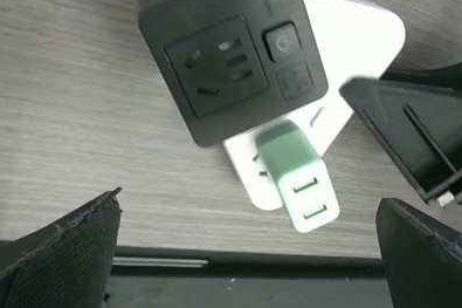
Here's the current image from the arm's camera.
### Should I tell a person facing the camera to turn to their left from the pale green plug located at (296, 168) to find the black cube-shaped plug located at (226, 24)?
no

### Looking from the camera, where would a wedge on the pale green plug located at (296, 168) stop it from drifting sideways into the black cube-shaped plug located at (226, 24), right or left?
left

